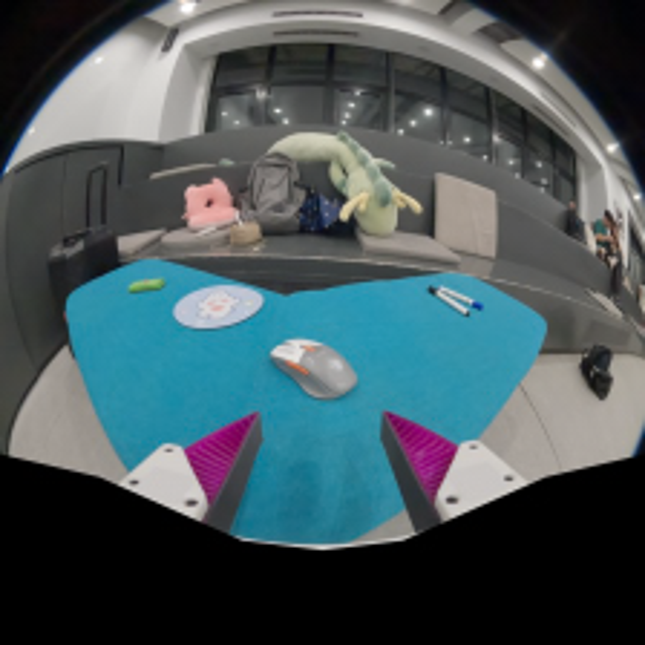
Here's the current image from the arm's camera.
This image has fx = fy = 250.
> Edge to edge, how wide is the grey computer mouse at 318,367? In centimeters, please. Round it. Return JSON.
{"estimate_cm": 6}
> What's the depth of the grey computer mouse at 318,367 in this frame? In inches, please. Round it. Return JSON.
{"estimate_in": 12}
